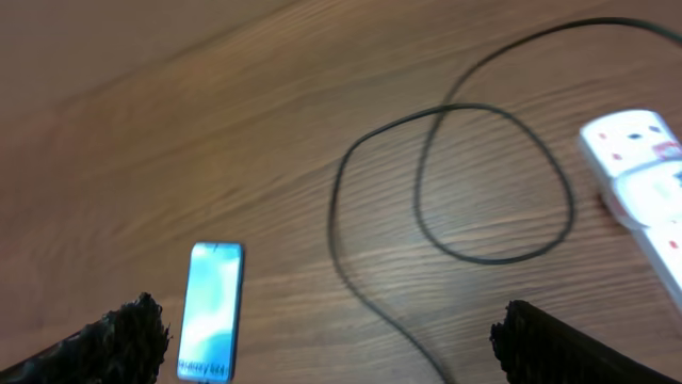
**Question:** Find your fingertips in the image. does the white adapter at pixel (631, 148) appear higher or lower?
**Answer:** higher

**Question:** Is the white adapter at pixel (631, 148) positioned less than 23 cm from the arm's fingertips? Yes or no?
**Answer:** no

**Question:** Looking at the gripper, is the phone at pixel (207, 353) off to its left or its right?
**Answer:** left

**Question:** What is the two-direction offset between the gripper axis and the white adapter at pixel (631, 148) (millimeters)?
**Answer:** right 269 mm, down 25 mm

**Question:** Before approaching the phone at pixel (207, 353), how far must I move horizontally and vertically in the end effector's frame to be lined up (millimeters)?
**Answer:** left 156 mm, down 272 mm

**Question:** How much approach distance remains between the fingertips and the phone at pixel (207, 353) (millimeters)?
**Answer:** 215 mm

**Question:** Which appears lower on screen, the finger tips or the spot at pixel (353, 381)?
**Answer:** the spot at pixel (353, 381)

